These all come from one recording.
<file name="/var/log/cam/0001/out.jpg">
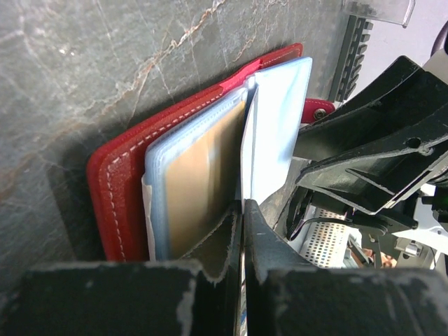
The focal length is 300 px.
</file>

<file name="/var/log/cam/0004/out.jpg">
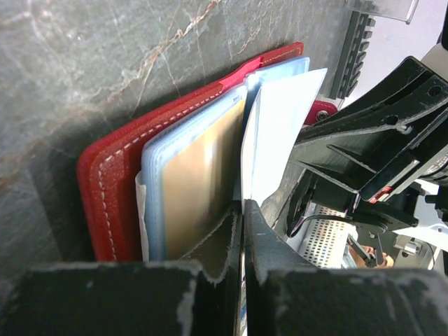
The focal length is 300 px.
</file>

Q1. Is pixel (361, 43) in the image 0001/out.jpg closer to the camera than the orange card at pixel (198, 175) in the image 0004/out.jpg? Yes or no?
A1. No.

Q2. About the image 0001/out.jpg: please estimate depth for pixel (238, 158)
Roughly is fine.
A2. 5 inches.

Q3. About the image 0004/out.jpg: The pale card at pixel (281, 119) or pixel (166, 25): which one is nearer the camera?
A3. Pixel (166, 25).

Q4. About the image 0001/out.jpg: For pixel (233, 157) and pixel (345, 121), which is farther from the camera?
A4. Pixel (345, 121).

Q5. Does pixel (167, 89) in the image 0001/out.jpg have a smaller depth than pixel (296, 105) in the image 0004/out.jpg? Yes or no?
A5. Yes.

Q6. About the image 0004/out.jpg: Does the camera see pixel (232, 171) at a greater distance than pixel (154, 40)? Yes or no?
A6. Yes.

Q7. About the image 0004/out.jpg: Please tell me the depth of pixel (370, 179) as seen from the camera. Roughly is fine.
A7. 9 inches.

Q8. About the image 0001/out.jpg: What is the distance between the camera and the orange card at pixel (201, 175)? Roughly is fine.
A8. 4 inches.

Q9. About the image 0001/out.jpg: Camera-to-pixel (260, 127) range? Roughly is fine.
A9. 6 inches.

